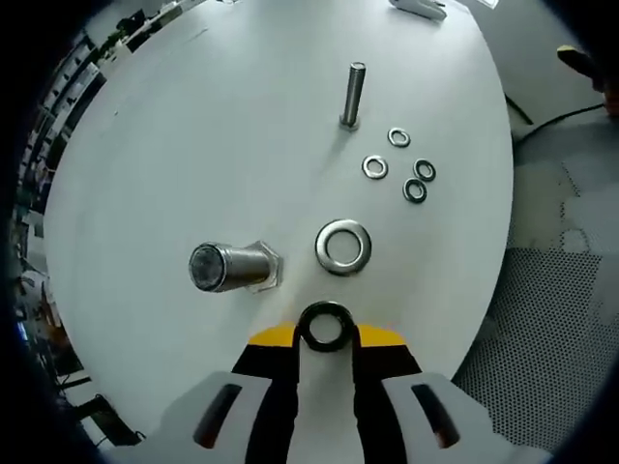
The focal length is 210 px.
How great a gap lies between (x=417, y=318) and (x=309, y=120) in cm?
17.3

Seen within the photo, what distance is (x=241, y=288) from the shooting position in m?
0.130

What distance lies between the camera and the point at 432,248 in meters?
0.132

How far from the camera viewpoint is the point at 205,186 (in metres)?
0.141

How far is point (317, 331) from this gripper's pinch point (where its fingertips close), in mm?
12

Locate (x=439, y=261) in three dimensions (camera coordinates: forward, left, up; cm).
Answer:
(13.1, -8.5, -1.8)

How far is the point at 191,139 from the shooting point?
0.148m

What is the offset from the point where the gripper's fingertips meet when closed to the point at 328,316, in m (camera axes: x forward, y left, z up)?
(0.003, -0.007, -0.002)

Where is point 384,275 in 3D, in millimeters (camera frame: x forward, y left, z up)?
(130, -41, -26)

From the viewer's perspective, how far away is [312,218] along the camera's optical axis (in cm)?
13.6

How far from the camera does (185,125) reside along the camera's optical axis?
15.2 centimetres

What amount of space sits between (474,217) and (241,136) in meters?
0.205

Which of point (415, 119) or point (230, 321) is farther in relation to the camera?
point (415, 119)

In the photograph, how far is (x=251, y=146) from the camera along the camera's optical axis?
14.5 cm

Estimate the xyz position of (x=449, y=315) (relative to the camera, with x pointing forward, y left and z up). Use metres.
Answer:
(0.125, -0.096, -0.060)

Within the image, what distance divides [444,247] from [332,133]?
0.122 meters

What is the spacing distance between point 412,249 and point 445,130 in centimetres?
12.1

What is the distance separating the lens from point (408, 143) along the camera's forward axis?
0.144 meters

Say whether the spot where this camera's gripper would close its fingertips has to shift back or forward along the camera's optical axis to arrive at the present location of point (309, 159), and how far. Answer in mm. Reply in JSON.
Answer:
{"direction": "forward", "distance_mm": 18}

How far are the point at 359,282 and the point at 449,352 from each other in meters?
0.099

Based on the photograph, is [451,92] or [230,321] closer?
[230,321]

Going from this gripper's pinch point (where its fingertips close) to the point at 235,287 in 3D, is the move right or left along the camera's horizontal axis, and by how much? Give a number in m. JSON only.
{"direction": "left", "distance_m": 0.035}

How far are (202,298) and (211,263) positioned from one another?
3.47 inches

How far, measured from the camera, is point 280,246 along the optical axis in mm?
134
